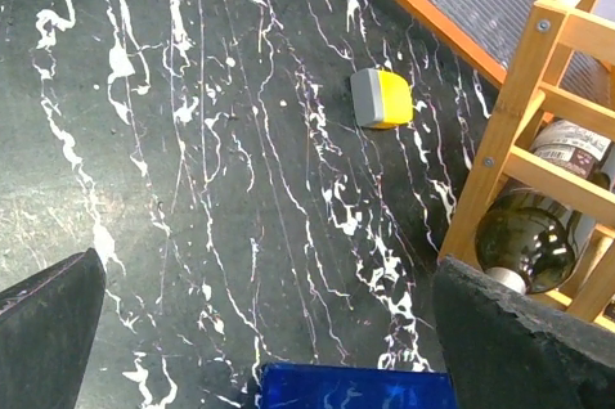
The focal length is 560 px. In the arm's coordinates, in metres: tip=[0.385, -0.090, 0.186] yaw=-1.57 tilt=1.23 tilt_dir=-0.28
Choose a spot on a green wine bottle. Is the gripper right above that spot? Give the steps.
Green wine bottle: at (533, 232)
Spot straight below the gripper: (55, 300)
Gap right in the image ≈ 0.296 m
Gap up in the image ≈ 0.057 m
Image right, in the arm's axes = (cos(yaw), sin(yaw)) = (cos(-1.57), sin(-1.57)) = (0.001, -1.000)
Image up, in the arm's axes = (-sin(yaw), cos(yaw)) = (1.000, 0.001)
Move = gap right × image right + gap up × image up = 0.296 × (0.001, -1.000) + 0.057 × (1.000, 0.001) = (0.057, -0.296) m
Goal = tip + move = (0.385, -0.090) + (0.057, -0.296) = (0.442, -0.386) m
Length of the move = √(0.057² + (-0.296)²) = 0.301 m
Lined up (within 0.02 m)? 0.301 ≥ 0.02, so no
